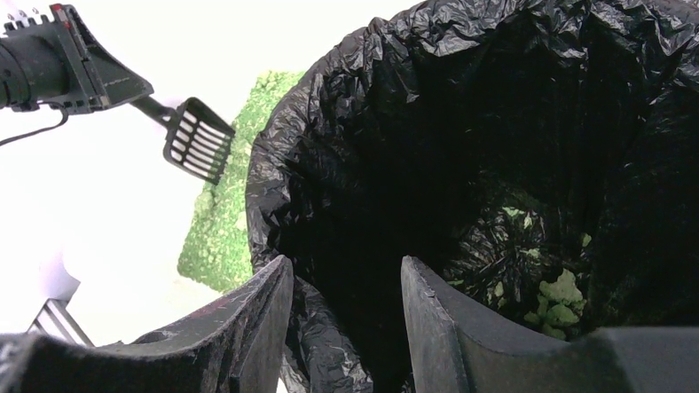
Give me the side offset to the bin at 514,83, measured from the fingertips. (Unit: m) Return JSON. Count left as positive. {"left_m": -0.106}
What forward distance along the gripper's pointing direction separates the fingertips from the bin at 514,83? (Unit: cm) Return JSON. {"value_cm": 14.4}
